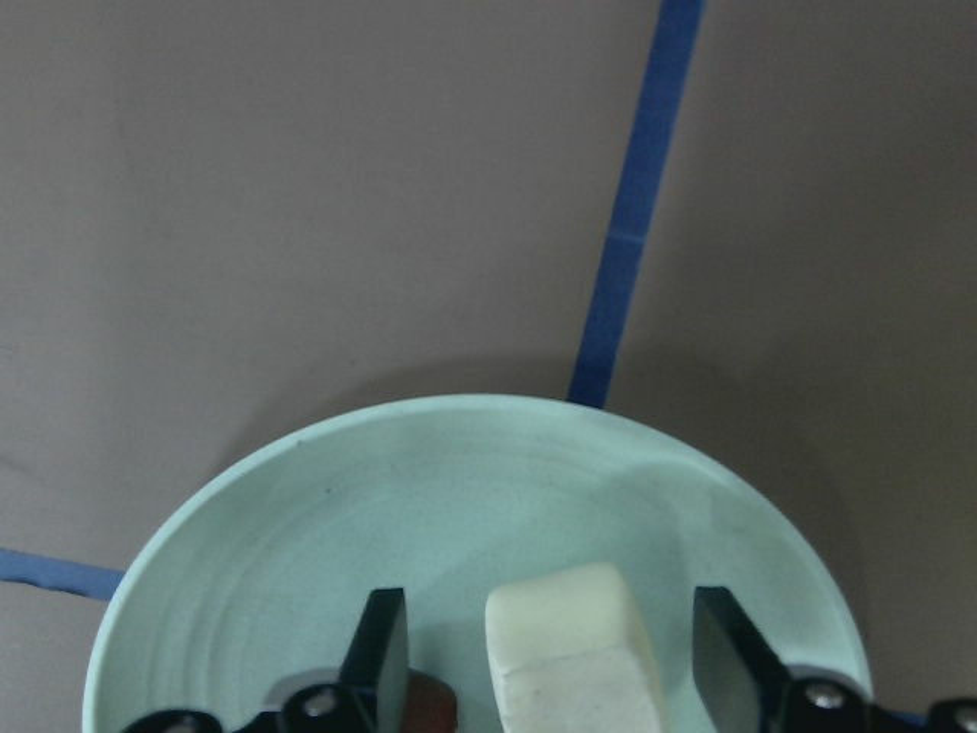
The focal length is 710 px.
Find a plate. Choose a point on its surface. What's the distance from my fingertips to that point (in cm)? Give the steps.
Where the fingertips would meet: at (547, 622), depth ≈ 16.0 cm
Plate: at (452, 497), depth ≈ 18.5 cm
Forward = object depth - fingertip depth = 18.5 - 16.0 = 2.5 cm
Right of the fingertips ≈ -2.3 cm
Down from the fingertips ≈ -2.4 cm
Distance = √(forward² + right² + down²) = √(2.5² + (-2.3)² + (-2.4)²) = 4.2 cm
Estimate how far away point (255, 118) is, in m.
0.167
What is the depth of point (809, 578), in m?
0.169
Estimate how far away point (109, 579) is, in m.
0.195
